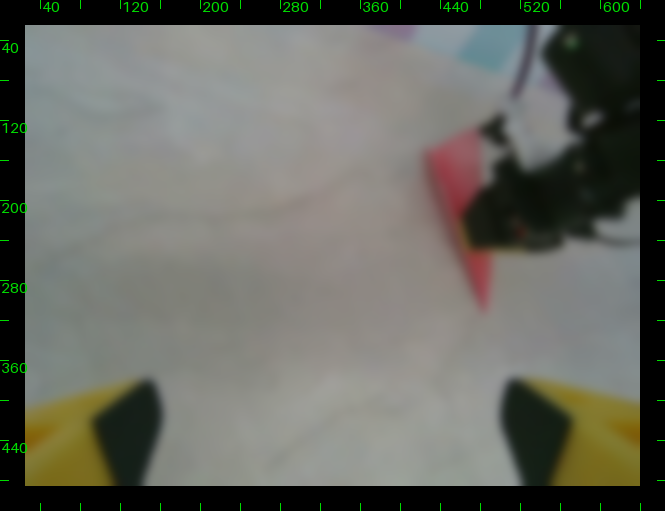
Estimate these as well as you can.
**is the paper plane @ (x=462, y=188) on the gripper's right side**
Yes.

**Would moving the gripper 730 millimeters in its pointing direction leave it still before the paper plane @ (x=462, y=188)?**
No.

